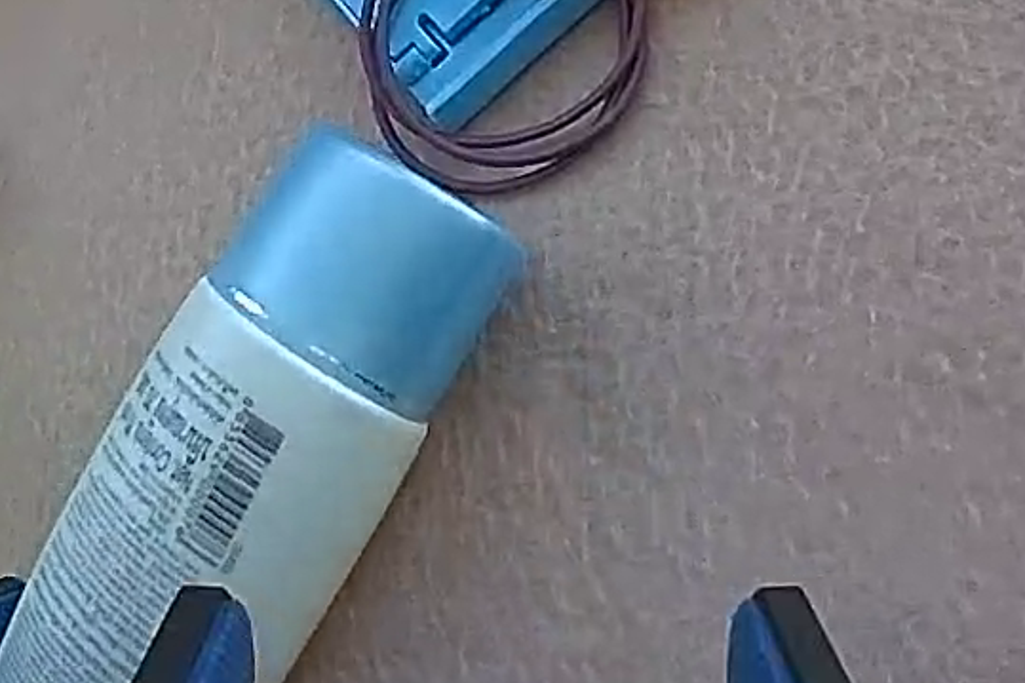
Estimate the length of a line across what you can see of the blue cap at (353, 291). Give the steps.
Physical size: about 2.4 cm
Edges: (310, 360), (423, 181)
Apparent size = sqrt((423 - 310)^2 + (360 - 181)^2) = 212 px
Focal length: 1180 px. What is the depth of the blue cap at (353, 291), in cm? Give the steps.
Depth = focal length * physical size / apparent size = 1180 * 2.4 / 212 = 13.4 cm
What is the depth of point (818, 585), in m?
0.145
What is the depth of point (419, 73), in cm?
19.5
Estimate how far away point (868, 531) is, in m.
0.144
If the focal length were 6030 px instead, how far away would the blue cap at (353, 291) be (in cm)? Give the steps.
Depth = focal length * physical size / apparent size = 6030 * 2.4 / 212 = 68.3 cm
